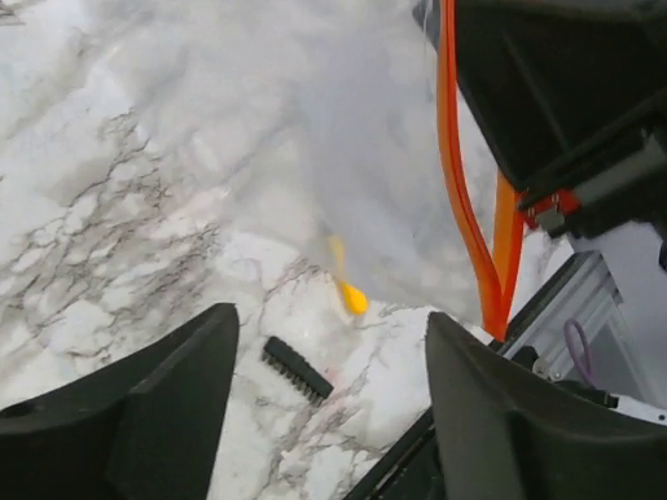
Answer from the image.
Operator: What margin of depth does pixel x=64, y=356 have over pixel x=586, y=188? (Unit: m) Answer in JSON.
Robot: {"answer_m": 0.213}
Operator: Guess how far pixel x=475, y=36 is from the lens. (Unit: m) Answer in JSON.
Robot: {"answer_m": 0.177}
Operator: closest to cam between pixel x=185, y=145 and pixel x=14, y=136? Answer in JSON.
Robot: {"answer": "pixel x=14, y=136"}
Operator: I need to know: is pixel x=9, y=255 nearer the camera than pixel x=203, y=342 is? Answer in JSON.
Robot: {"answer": false}
